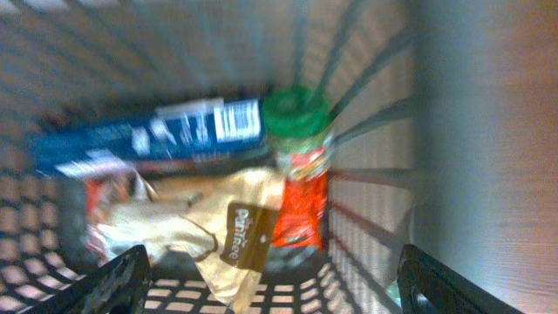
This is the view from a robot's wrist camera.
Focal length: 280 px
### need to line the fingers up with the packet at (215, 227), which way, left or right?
left

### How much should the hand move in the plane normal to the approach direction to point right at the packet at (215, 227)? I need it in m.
left: 0.065 metres, then down: 0.122 metres

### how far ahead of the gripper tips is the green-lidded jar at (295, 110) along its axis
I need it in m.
about 0.206 metres

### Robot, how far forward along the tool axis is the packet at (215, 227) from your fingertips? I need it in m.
about 0.169 metres

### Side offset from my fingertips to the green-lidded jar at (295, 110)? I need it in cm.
right: 1.7 centimetres

